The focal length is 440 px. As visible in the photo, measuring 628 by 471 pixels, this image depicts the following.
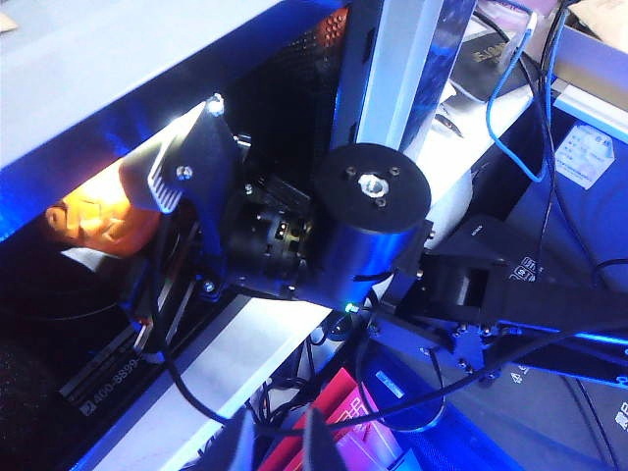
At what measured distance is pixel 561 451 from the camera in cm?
59.4

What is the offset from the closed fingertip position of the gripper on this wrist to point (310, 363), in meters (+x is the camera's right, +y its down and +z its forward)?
(-0.013, 0.193, 0.714)

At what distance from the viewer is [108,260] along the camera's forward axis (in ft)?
0.871

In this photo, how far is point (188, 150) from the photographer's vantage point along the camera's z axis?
0.214 m

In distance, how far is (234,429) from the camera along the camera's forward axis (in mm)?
88

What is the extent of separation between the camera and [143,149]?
8.18 inches

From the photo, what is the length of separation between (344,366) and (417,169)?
573mm

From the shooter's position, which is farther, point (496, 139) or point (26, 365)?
point (496, 139)

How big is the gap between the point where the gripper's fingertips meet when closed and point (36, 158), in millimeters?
106

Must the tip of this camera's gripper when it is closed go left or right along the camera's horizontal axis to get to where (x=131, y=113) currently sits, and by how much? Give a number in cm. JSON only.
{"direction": "left", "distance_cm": 5.8}

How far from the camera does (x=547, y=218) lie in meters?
0.735

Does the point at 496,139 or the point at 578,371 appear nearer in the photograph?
the point at 578,371

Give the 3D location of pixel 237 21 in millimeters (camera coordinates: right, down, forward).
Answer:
(-34, -86, 179)

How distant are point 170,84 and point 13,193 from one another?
0.211ft

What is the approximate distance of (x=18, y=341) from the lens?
1.014 ft

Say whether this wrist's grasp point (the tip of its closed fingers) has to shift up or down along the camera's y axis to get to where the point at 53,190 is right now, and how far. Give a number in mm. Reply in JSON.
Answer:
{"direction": "up", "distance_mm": 53}

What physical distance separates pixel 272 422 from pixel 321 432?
28.09 inches

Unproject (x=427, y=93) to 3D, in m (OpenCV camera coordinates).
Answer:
(0.084, -0.115, 0.360)

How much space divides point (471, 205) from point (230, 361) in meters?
0.635

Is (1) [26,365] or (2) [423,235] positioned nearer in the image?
(2) [423,235]

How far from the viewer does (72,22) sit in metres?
0.165

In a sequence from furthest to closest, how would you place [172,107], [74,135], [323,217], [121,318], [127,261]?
[121,318], [127,261], [323,217], [172,107], [74,135]

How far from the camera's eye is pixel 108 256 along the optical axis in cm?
26.7

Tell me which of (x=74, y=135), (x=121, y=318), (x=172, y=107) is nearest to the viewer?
(x=74, y=135)

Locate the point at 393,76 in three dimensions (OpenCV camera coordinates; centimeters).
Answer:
(5.1, -11.4, 31.7)

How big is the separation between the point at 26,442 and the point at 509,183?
2.448 feet

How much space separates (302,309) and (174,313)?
0.140 metres
